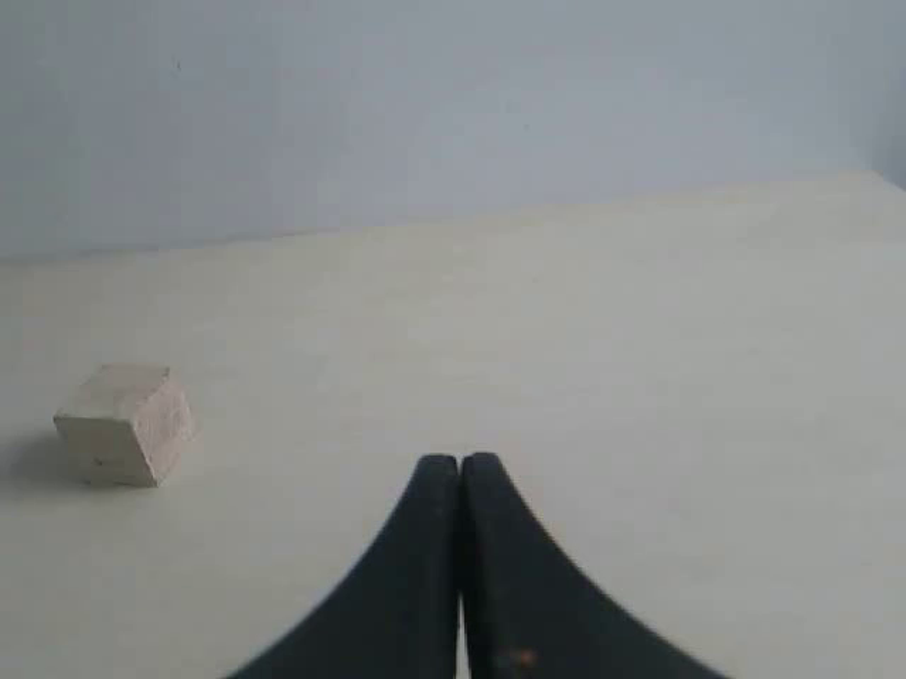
Question: How far must the end effector move forward until its tips are level with the small wood cube, in millimetres?
Answer: Estimated 241 mm.

Question: How much do the fingers need to go left or right to get in line with the small wood cube, in millimetres?
Answer: Approximately 176 mm left.

